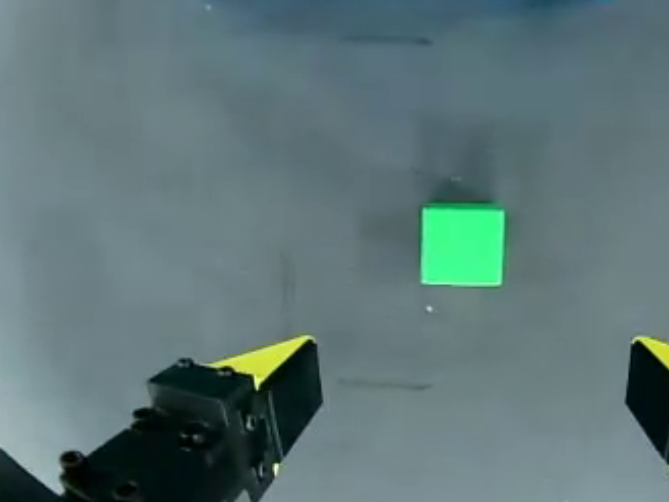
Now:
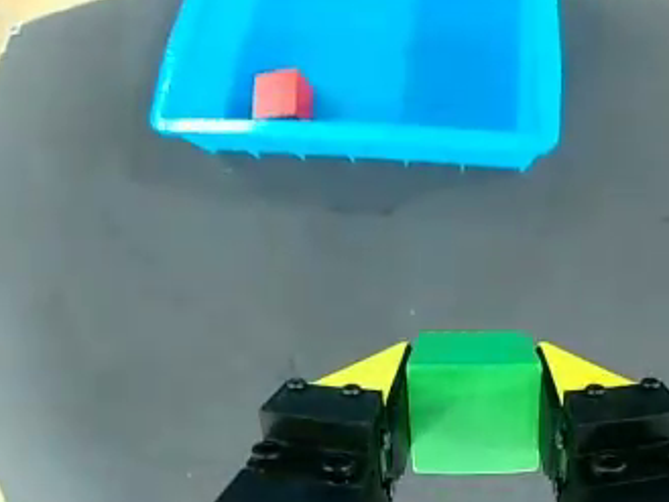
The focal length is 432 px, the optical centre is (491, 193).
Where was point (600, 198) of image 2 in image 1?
out of view
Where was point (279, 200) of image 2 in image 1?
[272, 33]
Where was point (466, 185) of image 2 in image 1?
[529, 9]
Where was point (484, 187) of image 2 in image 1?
[553, 13]
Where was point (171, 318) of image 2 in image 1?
[133, 209]
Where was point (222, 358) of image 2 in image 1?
[195, 256]
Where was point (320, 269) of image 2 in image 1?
[324, 120]
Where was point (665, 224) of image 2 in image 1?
out of view
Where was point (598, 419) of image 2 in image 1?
on the gripper
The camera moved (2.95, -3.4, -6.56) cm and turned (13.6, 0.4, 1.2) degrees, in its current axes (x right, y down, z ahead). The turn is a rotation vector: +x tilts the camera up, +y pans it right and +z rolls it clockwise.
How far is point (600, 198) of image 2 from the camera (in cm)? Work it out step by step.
In image 1: out of view, so can't triangulate
Depth by eye ≈ 26.8 cm
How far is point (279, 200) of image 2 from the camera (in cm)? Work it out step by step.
In image 1: (272, 33)
Lens distortion: too large to triangulate
Depth by eye ≈ 24.8 cm
